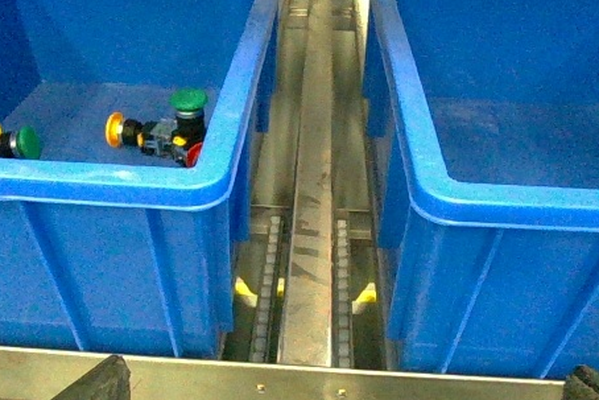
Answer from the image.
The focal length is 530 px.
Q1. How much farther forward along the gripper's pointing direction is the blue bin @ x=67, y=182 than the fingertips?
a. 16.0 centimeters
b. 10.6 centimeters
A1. a

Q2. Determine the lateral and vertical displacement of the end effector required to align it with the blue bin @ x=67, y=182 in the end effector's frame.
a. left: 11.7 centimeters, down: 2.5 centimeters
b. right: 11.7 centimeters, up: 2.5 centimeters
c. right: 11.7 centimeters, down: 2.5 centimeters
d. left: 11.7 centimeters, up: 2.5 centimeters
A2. a

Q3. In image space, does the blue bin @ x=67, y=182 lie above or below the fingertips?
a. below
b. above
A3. b

